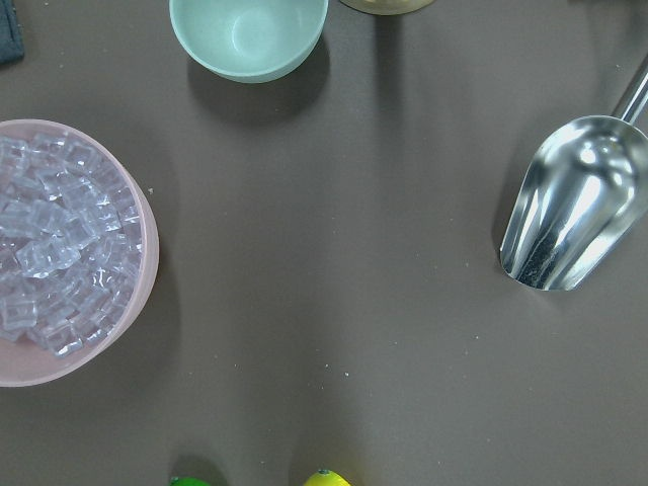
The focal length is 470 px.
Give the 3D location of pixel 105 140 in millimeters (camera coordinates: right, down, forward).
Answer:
(-209, -97, 446)

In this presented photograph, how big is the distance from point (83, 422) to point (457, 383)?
1.104 feet

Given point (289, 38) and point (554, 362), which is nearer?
point (554, 362)

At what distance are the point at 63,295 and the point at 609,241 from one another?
447 mm

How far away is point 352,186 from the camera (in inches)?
16.70

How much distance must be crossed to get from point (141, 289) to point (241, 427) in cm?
15.8

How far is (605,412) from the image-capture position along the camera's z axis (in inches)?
15.43

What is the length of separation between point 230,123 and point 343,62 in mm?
120

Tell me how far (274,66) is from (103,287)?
0.798ft

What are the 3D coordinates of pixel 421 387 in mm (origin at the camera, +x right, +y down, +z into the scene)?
(83, 126, 405)

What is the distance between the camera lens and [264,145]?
0.434 metres

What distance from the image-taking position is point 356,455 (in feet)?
1.328

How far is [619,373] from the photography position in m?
0.394

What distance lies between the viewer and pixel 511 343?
1.320 ft

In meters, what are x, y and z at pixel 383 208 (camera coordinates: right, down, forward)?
(0.052, -0.030, 0.420)

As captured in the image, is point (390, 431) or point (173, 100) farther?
point (173, 100)

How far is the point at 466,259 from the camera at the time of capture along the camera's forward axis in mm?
411

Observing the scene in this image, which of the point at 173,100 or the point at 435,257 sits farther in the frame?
the point at 173,100

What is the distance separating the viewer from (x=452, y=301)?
0.409 m

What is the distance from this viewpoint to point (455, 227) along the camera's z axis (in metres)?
0.414

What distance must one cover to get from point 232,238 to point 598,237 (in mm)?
312
